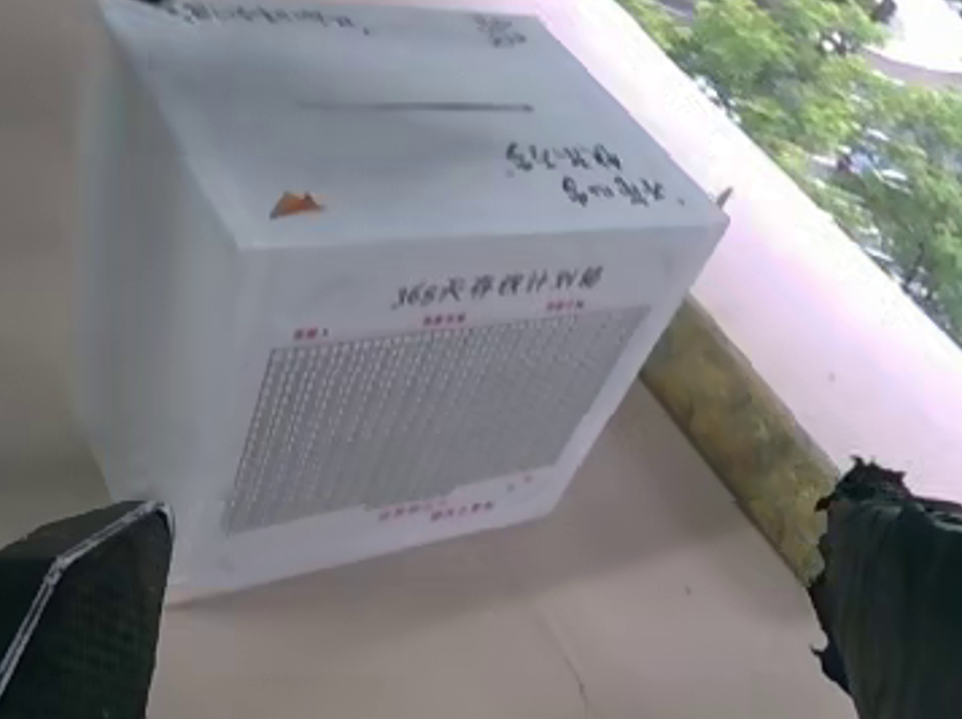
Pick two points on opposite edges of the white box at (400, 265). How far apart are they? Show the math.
Physical size ≈ 18.7 cm
Endpoints: (386, 549), (413, 8)
Size in pixels = √((413 - 386)² + (549 - 8)²) = 542 px
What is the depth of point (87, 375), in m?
0.37
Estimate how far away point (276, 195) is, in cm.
27.2
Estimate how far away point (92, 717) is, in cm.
8.2
